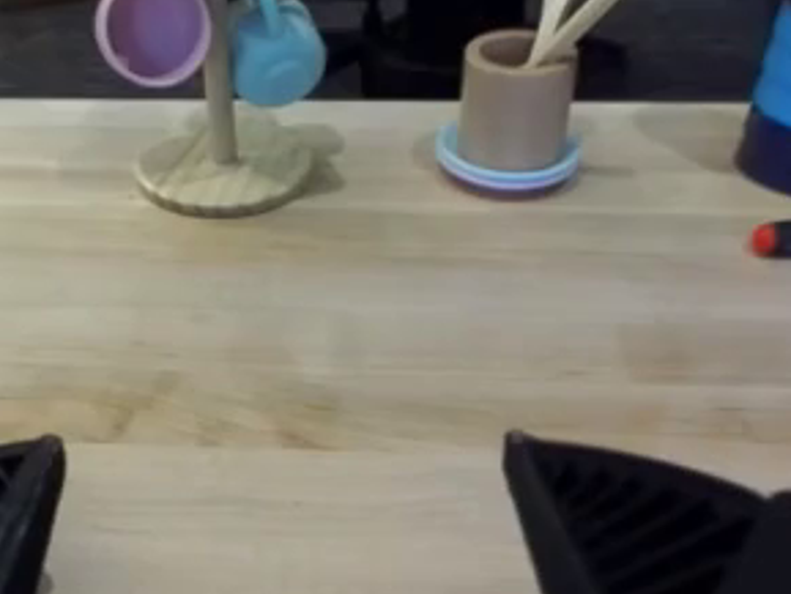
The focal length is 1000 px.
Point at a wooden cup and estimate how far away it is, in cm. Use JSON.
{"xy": [513, 132], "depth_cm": 52.4}
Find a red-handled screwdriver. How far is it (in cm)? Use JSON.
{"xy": [786, 239], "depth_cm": 49.0}
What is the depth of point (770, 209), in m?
0.532
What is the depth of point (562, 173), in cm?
53.9
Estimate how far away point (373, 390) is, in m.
0.428
